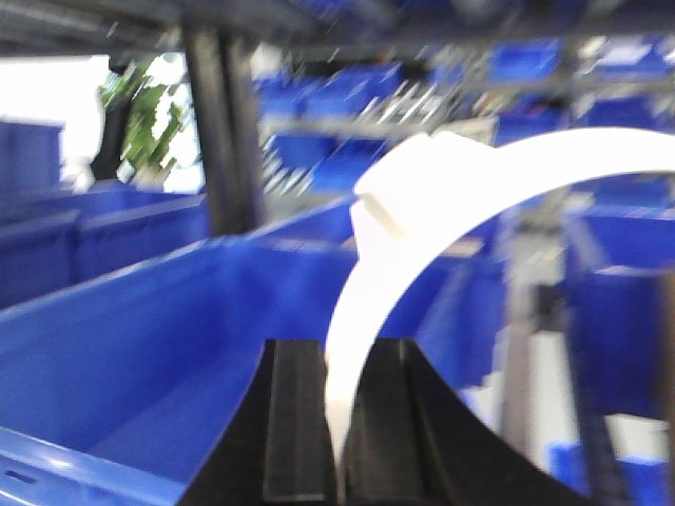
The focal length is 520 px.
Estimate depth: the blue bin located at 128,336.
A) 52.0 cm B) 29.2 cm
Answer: A
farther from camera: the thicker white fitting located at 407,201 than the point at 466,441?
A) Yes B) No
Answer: A
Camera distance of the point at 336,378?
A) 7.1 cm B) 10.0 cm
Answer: B
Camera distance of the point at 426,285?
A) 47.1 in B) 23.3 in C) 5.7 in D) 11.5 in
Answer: B
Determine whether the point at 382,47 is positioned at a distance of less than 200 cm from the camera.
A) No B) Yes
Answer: B
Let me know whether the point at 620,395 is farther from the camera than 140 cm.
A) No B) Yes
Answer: A
